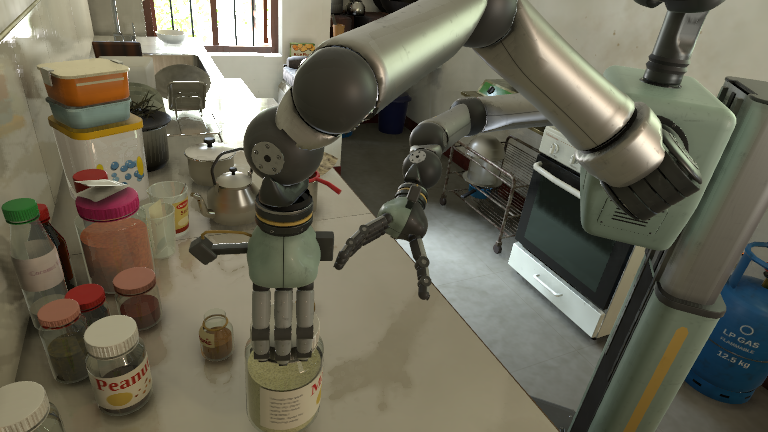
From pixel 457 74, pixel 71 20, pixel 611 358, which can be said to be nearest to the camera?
pixel 611 358

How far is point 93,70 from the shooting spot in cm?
101.3

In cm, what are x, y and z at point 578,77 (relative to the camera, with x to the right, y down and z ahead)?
(24.6, -17.6, 60.3)

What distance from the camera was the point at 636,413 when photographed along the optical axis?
1025 mm

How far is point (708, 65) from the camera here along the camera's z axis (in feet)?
6.751

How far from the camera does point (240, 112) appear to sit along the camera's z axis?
184.2 centimetres

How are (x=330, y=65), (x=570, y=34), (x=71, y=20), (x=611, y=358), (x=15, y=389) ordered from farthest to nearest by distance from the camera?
(x=570, y=34), (x=71, y=20), (x=611, y=358), (x=15, y=389), (x=330, y=65)

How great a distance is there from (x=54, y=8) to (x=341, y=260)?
1434 mm

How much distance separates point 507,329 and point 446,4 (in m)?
1.899

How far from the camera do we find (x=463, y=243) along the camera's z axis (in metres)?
2.798

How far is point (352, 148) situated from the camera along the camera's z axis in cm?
393.8

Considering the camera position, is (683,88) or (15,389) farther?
(683,88)

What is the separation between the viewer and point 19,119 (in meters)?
0.922

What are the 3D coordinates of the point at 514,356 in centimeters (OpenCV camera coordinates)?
(55.7, 60.0, 203.2)

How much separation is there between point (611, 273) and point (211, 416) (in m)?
1.750

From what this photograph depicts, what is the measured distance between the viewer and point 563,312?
7.346 feet

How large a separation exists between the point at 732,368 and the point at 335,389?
5.998 ft

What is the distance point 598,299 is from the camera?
204.2 centimetres

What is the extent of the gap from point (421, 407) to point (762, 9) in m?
2.119

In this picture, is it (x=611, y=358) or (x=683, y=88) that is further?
(x=611, y=358)

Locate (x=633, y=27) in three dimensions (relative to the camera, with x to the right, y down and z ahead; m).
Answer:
(1.230, -0.929, 2.345)

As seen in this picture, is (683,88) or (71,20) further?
(71,20)

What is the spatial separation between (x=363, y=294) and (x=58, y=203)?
0.779 m
